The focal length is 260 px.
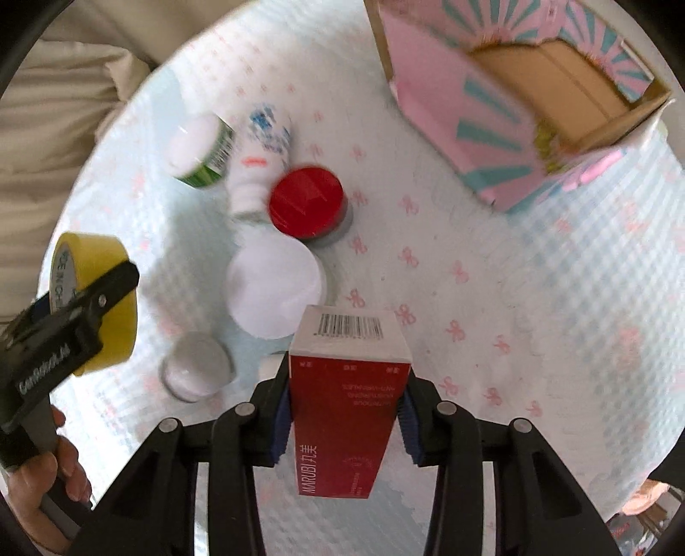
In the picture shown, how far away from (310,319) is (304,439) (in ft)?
0.170

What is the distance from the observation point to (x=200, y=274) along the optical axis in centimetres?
21.2

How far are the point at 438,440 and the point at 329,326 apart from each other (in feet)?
0.197

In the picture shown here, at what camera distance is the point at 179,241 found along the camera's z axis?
0.223 m

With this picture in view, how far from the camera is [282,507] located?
6.98 inches

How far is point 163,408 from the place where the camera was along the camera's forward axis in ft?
0.693

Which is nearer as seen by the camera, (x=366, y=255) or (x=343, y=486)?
(x=343, y=486)

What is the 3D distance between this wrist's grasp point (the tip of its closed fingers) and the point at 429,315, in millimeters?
75

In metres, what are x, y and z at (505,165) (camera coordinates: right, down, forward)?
(0.105, -0.079, 0.131)

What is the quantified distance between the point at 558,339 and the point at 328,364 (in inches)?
6.66

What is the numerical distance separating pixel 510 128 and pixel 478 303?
0.117 meters

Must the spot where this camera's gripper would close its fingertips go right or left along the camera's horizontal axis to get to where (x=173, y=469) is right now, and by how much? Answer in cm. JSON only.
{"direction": "left", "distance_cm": 4.6}

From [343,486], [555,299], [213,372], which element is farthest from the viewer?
[213,372]

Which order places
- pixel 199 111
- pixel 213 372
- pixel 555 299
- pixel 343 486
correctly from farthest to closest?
pixel 199 111, pixel 213 372, pixel 555 299, pixel 343 486

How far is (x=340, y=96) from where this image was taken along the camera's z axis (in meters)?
0.197

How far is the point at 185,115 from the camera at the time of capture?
24.6 centimetres

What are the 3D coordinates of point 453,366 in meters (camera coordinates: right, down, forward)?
(0.076, 0.053, 0.162)

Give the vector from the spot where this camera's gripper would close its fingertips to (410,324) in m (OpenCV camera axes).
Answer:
(0.046, -0.012, 0.045)

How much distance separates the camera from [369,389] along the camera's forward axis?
0.089 metres

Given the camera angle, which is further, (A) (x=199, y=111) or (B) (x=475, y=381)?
(A) (x=199, y=111)

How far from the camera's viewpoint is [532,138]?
93 millimetres

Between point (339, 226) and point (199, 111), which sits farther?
point (199, 111)

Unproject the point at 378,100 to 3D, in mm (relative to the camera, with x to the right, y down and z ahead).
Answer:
(34, -174, 196)

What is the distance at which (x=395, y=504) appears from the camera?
15.5 centimetres

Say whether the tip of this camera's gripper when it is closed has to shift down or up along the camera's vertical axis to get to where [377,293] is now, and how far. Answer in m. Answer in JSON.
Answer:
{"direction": "up", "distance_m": 0.033}

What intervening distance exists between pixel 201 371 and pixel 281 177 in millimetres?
164

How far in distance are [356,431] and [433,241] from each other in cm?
13.7
